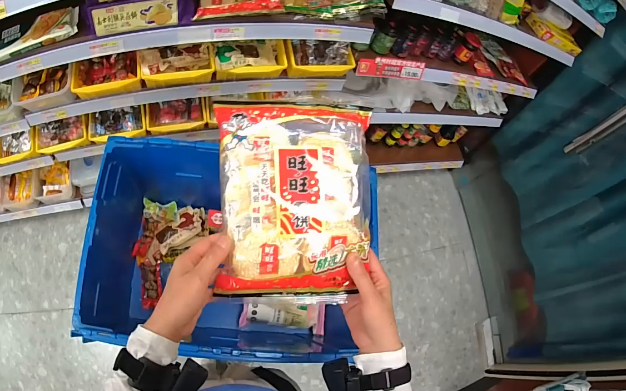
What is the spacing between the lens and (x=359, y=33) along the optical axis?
74.5cm

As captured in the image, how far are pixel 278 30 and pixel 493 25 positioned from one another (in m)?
0.573

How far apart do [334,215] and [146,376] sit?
0.873 feet

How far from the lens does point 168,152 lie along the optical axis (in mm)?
665

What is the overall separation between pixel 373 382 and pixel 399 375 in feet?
0.107

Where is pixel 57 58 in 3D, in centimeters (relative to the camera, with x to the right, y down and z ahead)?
(-52.3, -30.9, 52.8)

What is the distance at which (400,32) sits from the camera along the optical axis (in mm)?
842

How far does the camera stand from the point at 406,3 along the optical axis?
673 millimetres

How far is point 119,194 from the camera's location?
0.681m

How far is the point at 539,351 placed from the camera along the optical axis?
1235 mm

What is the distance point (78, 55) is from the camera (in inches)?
21.35

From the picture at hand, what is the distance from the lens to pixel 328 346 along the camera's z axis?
0.808m

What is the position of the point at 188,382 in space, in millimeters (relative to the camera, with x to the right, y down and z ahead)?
(-127, 198, 303)

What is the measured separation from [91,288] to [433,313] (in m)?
1.391

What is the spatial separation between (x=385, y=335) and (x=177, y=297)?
0.778ft

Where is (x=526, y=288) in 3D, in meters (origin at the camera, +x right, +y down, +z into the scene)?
(1.273, 0.507, 1.660)

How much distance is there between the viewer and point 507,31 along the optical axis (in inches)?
29.72

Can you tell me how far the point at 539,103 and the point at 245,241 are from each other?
1.402 m
